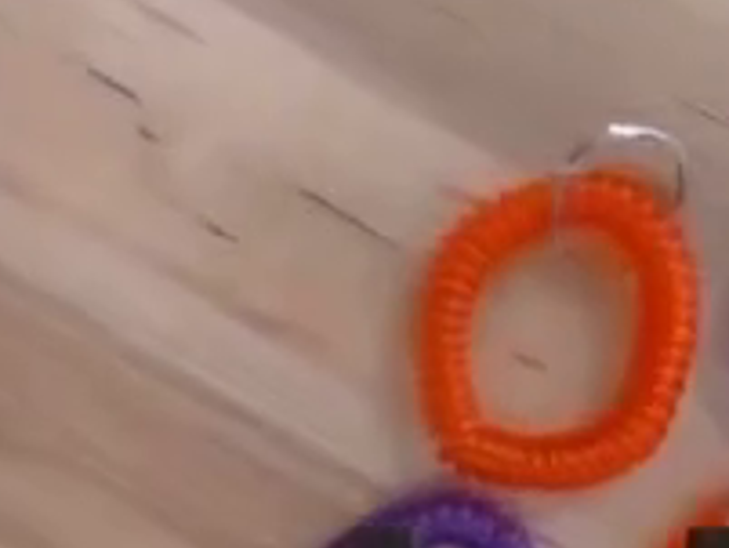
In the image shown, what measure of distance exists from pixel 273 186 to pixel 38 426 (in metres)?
0.06

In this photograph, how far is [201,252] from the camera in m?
0.20

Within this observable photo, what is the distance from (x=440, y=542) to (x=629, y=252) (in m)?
0.06

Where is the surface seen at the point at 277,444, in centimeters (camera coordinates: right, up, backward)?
(-1.5, -3.0, -20.6)

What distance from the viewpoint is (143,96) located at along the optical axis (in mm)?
199

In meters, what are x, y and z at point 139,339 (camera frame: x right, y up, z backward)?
(-0.038, -0.012, -0.206)

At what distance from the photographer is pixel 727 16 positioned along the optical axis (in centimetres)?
18.8

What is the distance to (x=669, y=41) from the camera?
190 millimetres

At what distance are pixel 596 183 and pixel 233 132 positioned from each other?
2.35 inches

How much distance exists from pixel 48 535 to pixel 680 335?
0.383 feet

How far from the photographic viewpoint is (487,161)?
195mm

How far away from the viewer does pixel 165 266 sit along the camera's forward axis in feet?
0.67

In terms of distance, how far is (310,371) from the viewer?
0.668 ft

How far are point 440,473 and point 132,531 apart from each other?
0.06 m

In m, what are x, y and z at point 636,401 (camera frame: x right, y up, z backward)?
(0.046, -0.021, -0.194)

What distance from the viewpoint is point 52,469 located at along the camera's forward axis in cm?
21.1

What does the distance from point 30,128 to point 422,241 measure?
6.7 centimetres

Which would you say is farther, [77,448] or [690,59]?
[77,448]

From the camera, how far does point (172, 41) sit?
197 mm
